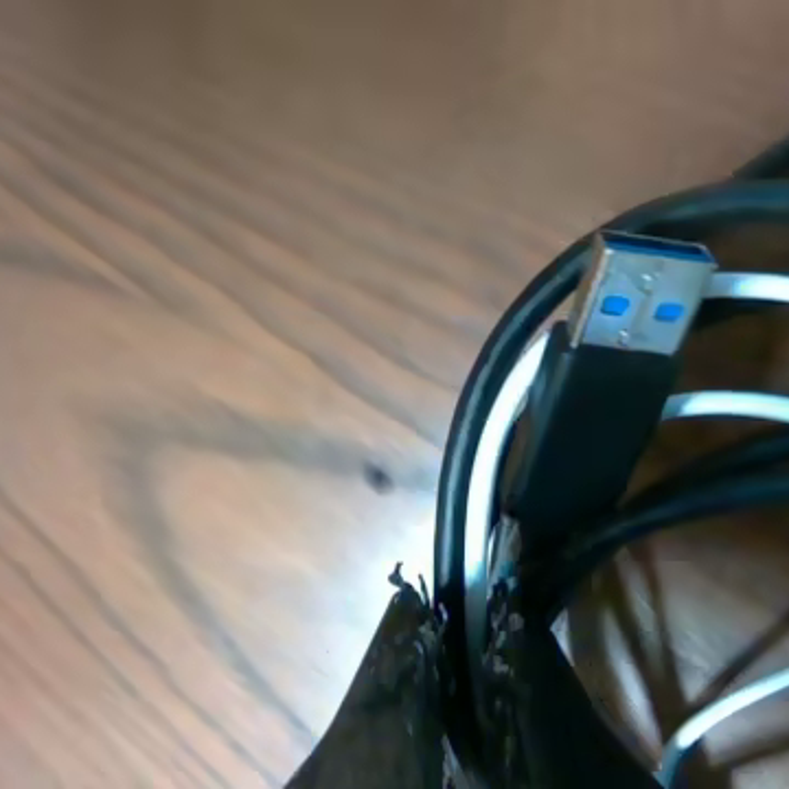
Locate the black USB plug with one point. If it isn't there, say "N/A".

(623, 329)

